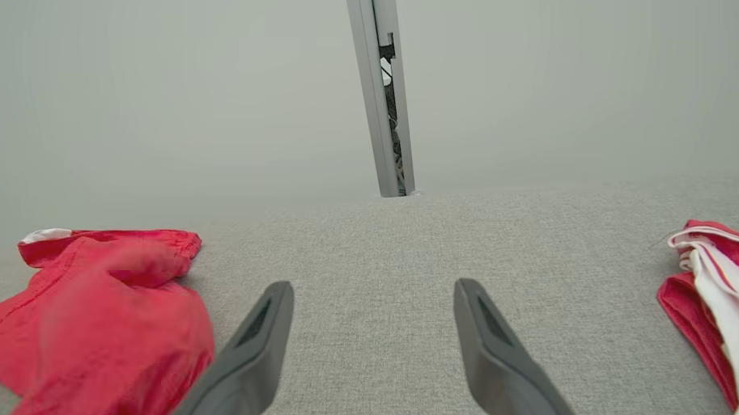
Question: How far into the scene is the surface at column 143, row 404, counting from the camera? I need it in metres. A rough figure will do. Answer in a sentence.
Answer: Along the camera's viewing axis, the surface at column 143, row 404 is 0.16 m out.

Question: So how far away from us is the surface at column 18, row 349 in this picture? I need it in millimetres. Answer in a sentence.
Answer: The surface at column 18, row 349 has a depth from the camera of 253 mm.

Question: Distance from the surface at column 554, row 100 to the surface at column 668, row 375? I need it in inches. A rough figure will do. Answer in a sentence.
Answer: The vector from the surface at column 668, row 375 to the surface at column 554, row 100 has a length of 21 in.

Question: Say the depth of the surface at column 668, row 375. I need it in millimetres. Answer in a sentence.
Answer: The surface at column 668, row 375 appears at a camera distance of 186 mm.

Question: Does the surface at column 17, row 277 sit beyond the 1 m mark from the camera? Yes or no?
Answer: no

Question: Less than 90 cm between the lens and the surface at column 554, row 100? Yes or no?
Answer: yes

